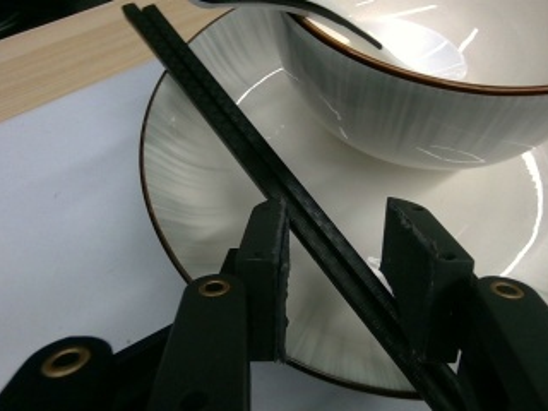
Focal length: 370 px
(1) Distance of the surface at (399, 91) from the lens (m)? Format: JSON
Solution: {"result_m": 0.087}
(2) How do the surface at (348, 60) and the surface at (538, 48) compare, which is closer to the camera? Format: JSON
Solution: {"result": "surface at (348, 60)"}
(3) Which sits closer to the camera, the white ribbed saucer at (199, 197) or the surface at (79, 112), in this frame? Format: JSON
Solution: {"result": "white ribbed saucer at (199, 197)"}
(4) From where the camera stands, is the surface at (506, 45) or the surface at (487, 309) closer? Format: JSON
Solution: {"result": "surface at (487, 309)"}
(5) Kindly provide the distance between the white ribbed saucer at (199, 197) and the surface at (348, 60). Measure in m. Format: JSON
Solution: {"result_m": 0.076}
(6) Depth of the surface at (375, 381) from the viewer (m)? Format: JSON
Solution: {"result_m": 0.082}
(7) How far apart are the surface at (487, 309) and the surface at (399, 91) in real space, point to point (m)? Format: JSON
Solution: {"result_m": 0.053}
